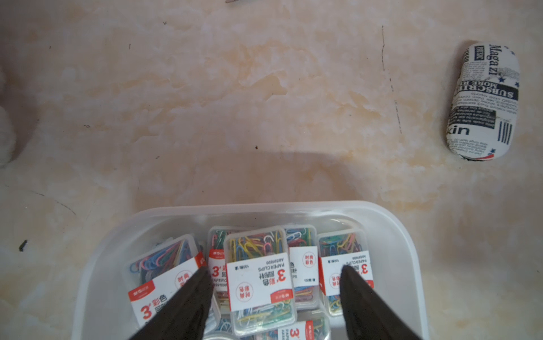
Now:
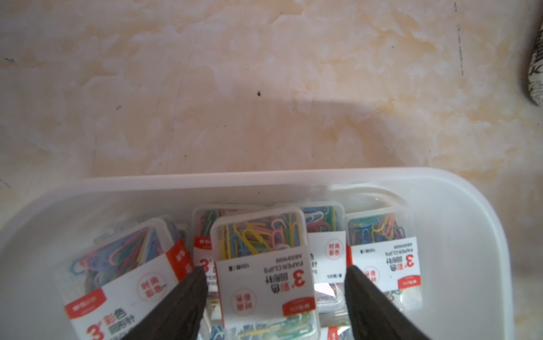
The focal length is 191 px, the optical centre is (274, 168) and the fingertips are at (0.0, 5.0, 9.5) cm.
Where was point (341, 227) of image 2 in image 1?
[314, 243]
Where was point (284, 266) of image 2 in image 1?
[272, 267]
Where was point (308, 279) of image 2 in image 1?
[288, 276]
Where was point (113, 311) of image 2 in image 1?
[158, 296]
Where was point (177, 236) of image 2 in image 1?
[199, 248]
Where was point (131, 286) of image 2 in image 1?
[171, 279]
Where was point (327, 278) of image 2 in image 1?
[304, 281]
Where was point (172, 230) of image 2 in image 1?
[196, 243]
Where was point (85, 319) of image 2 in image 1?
[140, 302]
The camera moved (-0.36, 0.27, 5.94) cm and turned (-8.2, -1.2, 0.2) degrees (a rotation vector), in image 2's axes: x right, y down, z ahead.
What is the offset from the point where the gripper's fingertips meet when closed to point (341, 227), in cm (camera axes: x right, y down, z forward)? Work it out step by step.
In image 1: (314, 243)
Lens distortion: small
Without the rotation = (314, 243) rotated by (8.2, 1.2, -0.2) degrees = (317, 213)
Shift in x = 317 − 341 = -24 px
Pixels from centre = 317 − 274 = 43 px
Depth = (focal length × move right − pixels from centre × move ahead) / shift = (191 × (-0.36) − 43 × 5.94) / (-24) = (-68.76 − 255.42) / (-24) = -324.18 / (-24) = 13.5 cm
Right of the camera ≈ 4.7 cm
Down from the camera ≈ 3.9 cm
Offset = (right, down, depth) − fingertips = (4.7, 3.9, 13.5) − (0.0, 5.0, 9.5) = (4.7, -1.1, 4.0) cm
Would the fingertips close on that exact spot? no
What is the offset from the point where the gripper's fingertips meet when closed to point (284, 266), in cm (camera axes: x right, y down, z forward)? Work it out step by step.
In image 1: (272, 267)
Lens distortion: small, but non-square pixels can throw off triangulation
Depth ≈ 10.0 cm
Right of the camera ≈ 0.6 cm
Down from the camera ≈ 4.8 cm
Offset = (right, down, depth) − fingertips = (0.6, 4.8, 10.0) − (0.0, 5.0, 9.5) = (0.6, -0.2, 0.5) cm
Would the fingertips close on that exact spot? maybe
